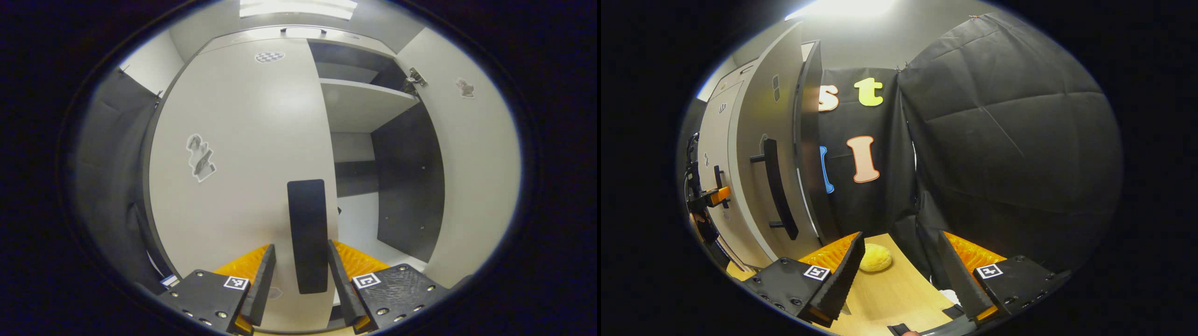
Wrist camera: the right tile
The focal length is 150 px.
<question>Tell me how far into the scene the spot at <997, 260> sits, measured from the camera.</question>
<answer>6.9 centimetres</answer>
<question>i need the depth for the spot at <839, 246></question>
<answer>9.7 centimetres</answer>
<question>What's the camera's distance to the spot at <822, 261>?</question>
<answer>7.5 centimetres</answer>
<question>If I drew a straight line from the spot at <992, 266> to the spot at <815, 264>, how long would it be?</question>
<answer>11.2 centimetres</answer>
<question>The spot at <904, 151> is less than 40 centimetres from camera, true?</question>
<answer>nope</answer>
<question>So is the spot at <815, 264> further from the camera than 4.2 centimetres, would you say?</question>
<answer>yep</answer>
